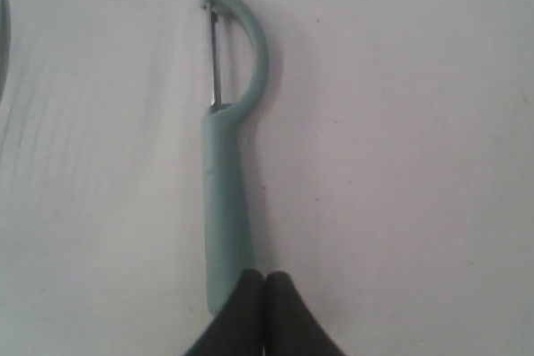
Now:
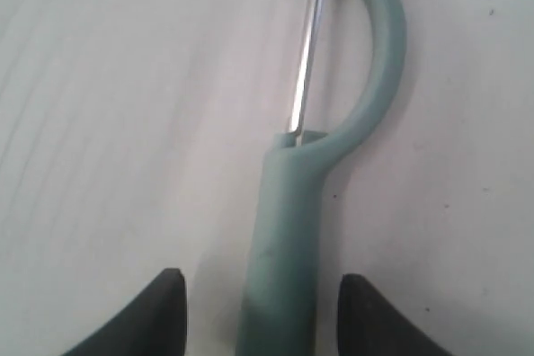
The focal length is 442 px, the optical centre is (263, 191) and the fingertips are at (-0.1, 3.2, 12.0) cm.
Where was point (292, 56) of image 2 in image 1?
[206, 65]
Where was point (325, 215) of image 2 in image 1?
[245, 152]
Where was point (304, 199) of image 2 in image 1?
[227, 140]
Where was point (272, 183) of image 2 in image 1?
[208, 134]
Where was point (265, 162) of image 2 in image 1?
[202, 124]
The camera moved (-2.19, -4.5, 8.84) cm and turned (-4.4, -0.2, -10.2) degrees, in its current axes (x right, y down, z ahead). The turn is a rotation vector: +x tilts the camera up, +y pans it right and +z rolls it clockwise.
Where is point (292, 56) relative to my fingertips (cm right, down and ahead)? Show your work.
In image 1: (206, 65)
Lens distortion: small
With the camera's turn undone = (206, 65) rotated by (4.4, 0.2, 10.2) degrees = (233, 19)
Disparity in x = 233 - 292 = -59 px
Pixels from centre = 233 - 263 = -30 px
Depth = (focal length × move right - pixels from centre × move ahead) / disparity = (442 × (-2.19) - (-30) × 8.84) / (-59) = (-967.98 - (-265.2)) / (-59) = -702.78 / (-59) = 11.9 cm
Right of the camera = (x - centre x) × depth / focal length = (292 - 263) × 11.9 / 442 = 0.8 cm
Down from the camera = (y - centre y) × depth / focal length = (56 - 191) × 11.9 / 442 = -3.6 cm
From the fingertips = (right, down, depth) - fingertips = (0.8, -3.6, 11.9) - (-0.1, 3.2, 12.0) = (0.9, -6.8, -0.1) cm
If I closed now, would that point be between the fingertips? no
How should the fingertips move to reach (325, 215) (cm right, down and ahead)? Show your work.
In image 1: (245, 152)
Lens distortion: small
With the camera's turn undone = (245, 152) rotated by (4.4, 0.2, 10.2) degrees = (257, 115)
Disparity in y = 115 - 215 = -100 px
Pixels from centre = 115 - 191 = -76 px
Depth = (focal length × move down - pixels from centre × move ahead) / disparity = (442 × (-4.5) - (-76) × 8.84) / (-100) = (-1989 - (-671.84)) / (-100) = -1317.16 / (-100) = 13.2 cm
Right of the camera = (x - centre x) × depth / focal length = (325 - 263) × 13.2 / 442 = 1.9 cm
Down from the camera = (y - centre y) × depth / focal length = (215 - 191) × 13.2 / 442 = 0.7 cm
From the fingertips = (right, down, depth) - fingertips = (1.9, 0.7, 13.2) - (-0.1, 3.2, 12.0) = (2.0, -2.5, 1.2) cm
If I closed now, would that point be between the fingertips? no
